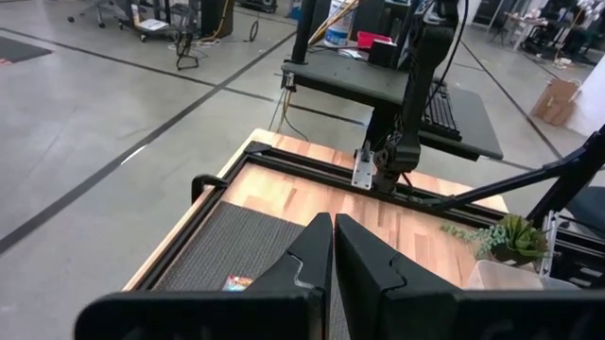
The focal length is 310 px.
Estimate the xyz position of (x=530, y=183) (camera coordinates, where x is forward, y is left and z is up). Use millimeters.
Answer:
(665, -495, -24)

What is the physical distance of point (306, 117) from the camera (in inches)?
116.13

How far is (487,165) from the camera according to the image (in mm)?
2683

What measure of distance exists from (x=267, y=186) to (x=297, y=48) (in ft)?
1.934

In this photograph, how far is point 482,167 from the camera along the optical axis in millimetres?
2639

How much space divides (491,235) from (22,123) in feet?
9.420

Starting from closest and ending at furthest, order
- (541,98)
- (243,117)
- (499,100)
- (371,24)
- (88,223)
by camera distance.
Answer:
(88,223) < (243,117) < (371,24) < (541,98) < (499,100)

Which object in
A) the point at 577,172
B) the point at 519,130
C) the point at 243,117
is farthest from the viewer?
the point at 519,130

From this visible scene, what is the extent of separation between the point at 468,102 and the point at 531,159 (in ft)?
7.352

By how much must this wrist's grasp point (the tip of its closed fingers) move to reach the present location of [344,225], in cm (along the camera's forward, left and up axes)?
(-1.5, -0.2, 0.3)

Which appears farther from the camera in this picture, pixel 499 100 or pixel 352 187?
pixel 499 100

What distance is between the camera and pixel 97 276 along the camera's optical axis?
1.348m

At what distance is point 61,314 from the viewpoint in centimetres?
119.9

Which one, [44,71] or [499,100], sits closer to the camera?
[44,71]

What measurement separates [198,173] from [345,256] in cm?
206.6

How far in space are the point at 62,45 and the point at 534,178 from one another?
14.236 feet

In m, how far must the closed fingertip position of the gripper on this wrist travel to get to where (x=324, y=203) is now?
0.630

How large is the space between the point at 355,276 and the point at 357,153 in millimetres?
853

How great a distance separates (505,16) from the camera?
558.4 cm

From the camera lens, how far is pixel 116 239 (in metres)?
1.515

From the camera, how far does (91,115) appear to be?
7.739 feet

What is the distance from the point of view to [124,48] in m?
3.492

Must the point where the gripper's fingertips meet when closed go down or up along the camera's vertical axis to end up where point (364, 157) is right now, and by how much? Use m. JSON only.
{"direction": "up", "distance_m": 0.065}

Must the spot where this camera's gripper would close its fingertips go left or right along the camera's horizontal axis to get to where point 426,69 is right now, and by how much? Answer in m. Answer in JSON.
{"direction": "right", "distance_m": 0.240}

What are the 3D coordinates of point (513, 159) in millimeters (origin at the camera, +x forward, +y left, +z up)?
(2870, -1973, 131)

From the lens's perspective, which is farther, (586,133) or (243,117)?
(586,133)

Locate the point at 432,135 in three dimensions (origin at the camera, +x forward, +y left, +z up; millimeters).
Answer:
(1003, -418, 123)
